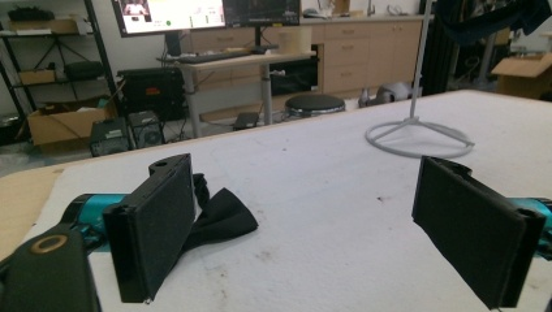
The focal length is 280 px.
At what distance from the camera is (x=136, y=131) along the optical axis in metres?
1.520

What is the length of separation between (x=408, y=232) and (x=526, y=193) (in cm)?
14.2

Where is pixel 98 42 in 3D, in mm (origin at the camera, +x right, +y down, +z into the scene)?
(-1449, -927, 2282)

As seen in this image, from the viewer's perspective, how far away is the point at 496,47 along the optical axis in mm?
2960

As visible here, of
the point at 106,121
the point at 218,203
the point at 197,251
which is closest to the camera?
the point at 197,251

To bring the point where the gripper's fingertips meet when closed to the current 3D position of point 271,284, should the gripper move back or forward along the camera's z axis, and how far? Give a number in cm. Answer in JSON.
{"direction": "forward", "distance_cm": 7.2}

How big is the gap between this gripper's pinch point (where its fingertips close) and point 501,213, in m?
0.066

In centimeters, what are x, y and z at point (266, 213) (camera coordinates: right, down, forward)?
(-0.9, 5.2, 25.6)

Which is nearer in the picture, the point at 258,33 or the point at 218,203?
the point at 218,203

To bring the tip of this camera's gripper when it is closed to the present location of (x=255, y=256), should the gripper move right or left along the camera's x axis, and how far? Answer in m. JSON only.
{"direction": "left", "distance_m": 0.025}

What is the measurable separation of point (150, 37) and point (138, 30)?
1.365 meters

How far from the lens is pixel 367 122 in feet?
1.549

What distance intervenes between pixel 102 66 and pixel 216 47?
999mm

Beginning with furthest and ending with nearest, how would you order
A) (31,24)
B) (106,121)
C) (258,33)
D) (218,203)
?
1. (31,24)
2. (258,33)
3. (106,121)
4. (218,203)

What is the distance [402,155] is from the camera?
13.86 inches

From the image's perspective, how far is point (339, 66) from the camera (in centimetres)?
289.6

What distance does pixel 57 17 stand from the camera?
7.619ft

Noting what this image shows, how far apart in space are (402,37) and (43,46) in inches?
134.99

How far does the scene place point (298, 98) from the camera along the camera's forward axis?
1584mm

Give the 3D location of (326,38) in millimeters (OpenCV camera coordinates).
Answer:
(480, -1135, 2715)

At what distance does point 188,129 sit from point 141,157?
2135 mm

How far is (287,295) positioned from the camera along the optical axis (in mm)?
177

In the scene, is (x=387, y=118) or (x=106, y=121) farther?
(x=106, y=121)

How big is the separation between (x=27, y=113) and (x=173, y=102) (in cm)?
121.9

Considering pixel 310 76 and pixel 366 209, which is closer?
pixel 366 209

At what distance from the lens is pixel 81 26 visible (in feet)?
7.212

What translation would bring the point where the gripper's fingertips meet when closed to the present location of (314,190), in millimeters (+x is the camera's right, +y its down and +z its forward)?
(29, 28, 175)
